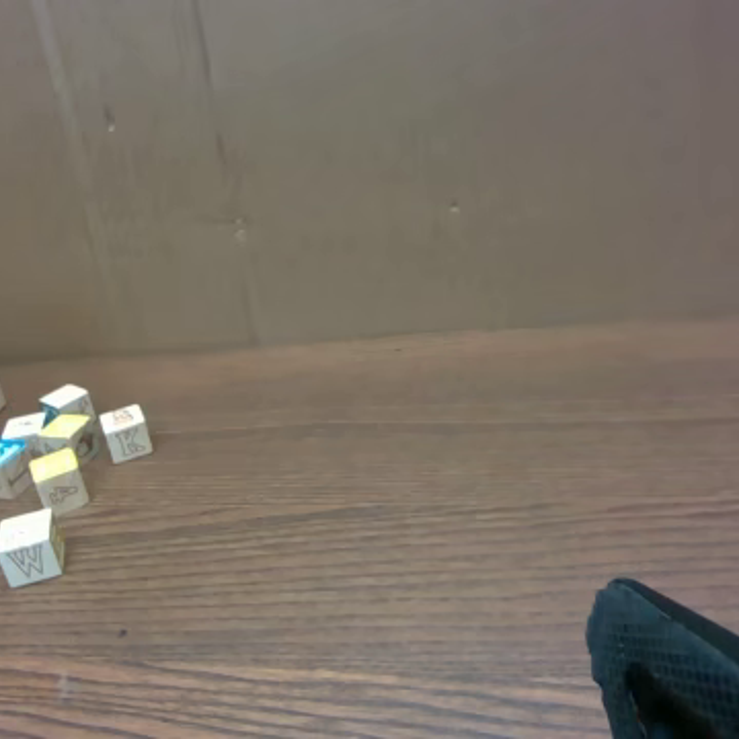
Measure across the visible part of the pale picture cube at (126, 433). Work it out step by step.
True span ~ 3.9 cm
Opposite edges: (119, 408), (133, 457)
Span in pixels = sqrt((133 - 119)**2 + (457 - 408)**2) = 51 px
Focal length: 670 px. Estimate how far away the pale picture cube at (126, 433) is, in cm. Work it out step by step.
Depth = focal length * true span / span in pixels = 670 * 3.9 / 51 = 51.2 cm
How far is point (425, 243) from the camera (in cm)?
58.8
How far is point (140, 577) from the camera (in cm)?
38.2
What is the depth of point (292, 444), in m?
0.485
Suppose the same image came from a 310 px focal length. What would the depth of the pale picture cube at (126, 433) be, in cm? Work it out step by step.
Depth = focal length * true span / span in pixels = 310 * 3.9 / 51 = 23.7 cm
